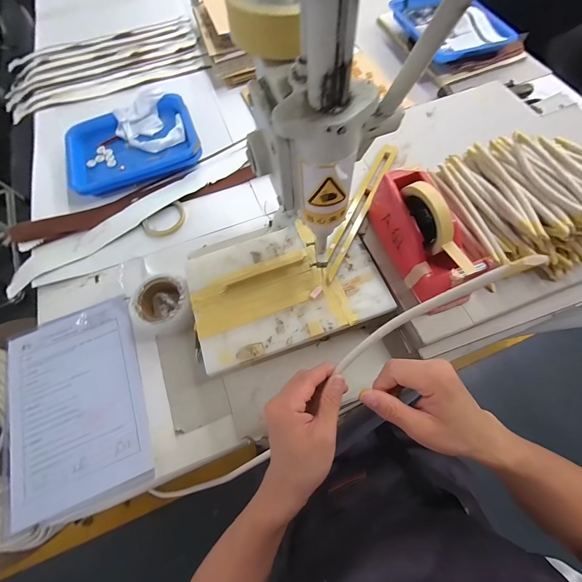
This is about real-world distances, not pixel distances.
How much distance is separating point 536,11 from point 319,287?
1396mm

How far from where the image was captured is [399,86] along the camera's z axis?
10.29 inches

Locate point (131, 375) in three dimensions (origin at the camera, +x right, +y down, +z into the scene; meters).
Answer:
(-0.262, 0.139, 0.478)

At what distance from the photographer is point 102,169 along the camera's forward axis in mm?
640

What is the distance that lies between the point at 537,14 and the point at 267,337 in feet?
5.022

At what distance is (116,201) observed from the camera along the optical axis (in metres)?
0.630

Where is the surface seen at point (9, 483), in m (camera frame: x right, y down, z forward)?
(-0.405, 0.277, 0.419)

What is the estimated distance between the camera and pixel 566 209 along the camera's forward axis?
1.227ft

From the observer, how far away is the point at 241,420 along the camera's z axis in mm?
446

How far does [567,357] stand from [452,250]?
3.082 ft

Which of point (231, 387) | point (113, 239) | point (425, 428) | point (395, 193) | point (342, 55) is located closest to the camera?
point (342, 55)

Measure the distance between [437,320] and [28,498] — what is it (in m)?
0.633

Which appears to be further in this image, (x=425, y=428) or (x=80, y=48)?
(x=80, y=48)

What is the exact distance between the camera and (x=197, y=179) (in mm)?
629

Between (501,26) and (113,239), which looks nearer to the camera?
(113,239)

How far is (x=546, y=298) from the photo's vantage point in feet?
1.515

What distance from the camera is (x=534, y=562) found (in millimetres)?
254

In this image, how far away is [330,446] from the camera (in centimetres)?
27.7

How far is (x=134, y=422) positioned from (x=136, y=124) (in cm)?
63.5

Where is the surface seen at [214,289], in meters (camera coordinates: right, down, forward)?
(-0.122, -0.002, 0.463)

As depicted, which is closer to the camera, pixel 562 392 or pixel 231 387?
pixel 231 387

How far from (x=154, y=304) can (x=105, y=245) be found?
19.2cm

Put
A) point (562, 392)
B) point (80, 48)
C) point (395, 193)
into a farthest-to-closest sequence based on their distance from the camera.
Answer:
point (562, 392)
point (80, 48)
point (395, 193)
